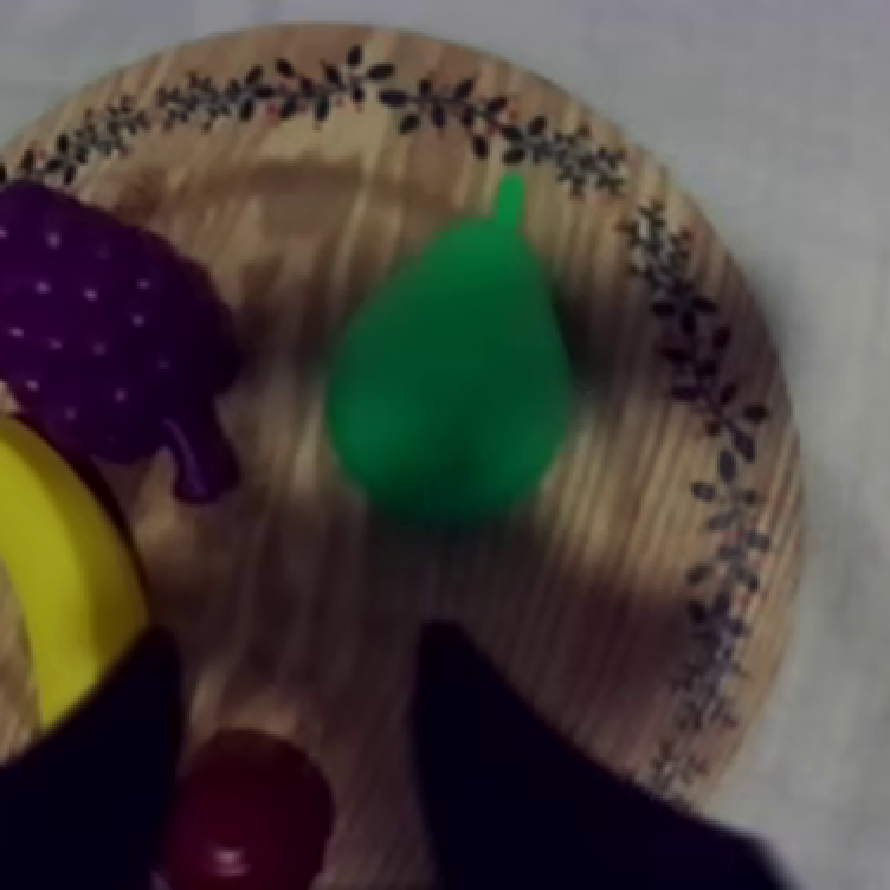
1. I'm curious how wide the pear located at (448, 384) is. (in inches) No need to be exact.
~2 in
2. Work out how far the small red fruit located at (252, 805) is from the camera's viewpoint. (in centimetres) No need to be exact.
~23 cm
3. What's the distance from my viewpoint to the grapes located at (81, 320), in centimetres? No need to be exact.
~24 cm
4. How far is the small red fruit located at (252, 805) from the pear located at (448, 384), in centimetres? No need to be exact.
~12 cm
